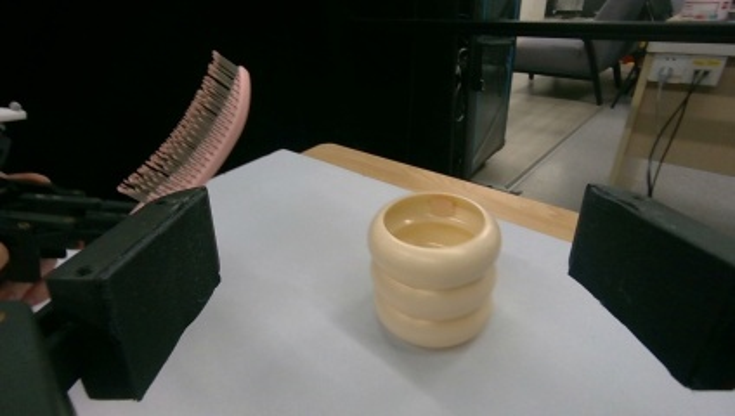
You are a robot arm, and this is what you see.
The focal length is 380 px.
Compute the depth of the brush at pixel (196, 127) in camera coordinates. 266 mm
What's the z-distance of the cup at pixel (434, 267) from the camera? 261 mm
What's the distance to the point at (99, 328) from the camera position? 59 mm
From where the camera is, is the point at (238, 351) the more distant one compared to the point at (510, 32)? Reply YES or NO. NO
